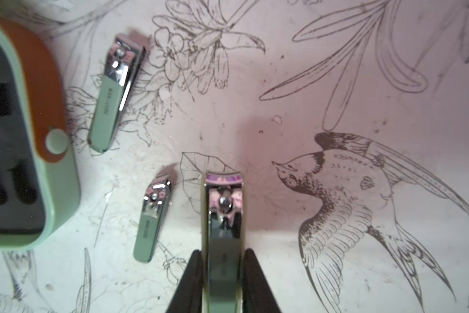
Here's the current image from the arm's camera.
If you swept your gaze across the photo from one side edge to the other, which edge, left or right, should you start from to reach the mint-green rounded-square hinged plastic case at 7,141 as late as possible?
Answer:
Right
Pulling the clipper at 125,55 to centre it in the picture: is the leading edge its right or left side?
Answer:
Right
